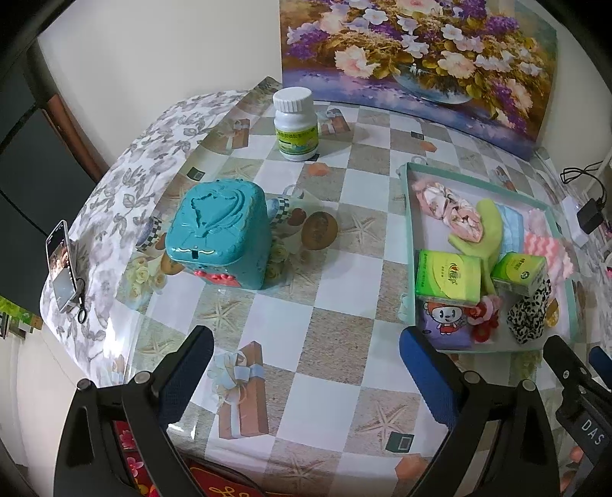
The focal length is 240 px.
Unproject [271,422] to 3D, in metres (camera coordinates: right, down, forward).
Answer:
(-0.031, 0.146, 0.177)

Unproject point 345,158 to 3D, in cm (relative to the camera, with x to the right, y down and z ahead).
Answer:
(6.0, -15.4, 31.9)

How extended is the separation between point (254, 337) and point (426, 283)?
169mm

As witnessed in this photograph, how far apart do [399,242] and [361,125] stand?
0.245 metres

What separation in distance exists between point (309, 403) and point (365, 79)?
0.528m

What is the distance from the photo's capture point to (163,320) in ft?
0.742

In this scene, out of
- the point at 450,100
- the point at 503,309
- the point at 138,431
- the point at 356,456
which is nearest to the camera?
the point at 138,431

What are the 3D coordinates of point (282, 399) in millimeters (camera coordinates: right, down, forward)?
(-21, 126, 189)

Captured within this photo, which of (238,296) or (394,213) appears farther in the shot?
(394,213)

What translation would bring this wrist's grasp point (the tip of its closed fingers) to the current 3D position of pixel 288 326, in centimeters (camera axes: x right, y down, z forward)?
(-1.6, 2.7, 9.1)

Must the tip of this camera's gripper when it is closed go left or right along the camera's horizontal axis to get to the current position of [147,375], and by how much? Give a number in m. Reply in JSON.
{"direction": "left", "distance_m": 0.058}

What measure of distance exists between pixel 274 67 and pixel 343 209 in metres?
0.462

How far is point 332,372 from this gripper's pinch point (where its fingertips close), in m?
0.098

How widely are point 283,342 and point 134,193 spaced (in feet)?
1.237

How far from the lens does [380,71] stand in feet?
1.064

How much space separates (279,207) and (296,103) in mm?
134

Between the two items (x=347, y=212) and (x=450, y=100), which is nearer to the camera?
(x=347, y=212)

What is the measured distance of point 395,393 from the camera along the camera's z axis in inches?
7.17

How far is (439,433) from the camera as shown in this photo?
154 mm

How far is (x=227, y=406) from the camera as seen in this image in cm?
18.6

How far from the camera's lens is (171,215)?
281mm

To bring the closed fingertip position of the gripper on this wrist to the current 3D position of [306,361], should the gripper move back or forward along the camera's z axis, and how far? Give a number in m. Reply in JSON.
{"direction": "forward", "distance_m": 0.075}

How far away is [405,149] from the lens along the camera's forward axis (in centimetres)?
32.3

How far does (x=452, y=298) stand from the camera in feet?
0.575

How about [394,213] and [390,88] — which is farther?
[390,88]

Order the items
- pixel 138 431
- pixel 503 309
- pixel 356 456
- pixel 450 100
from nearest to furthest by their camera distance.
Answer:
pixel 138 431 < pixel 356 456 < pixel 503 309 < pixel 450 100

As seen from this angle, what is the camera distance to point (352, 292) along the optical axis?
0.232 metres
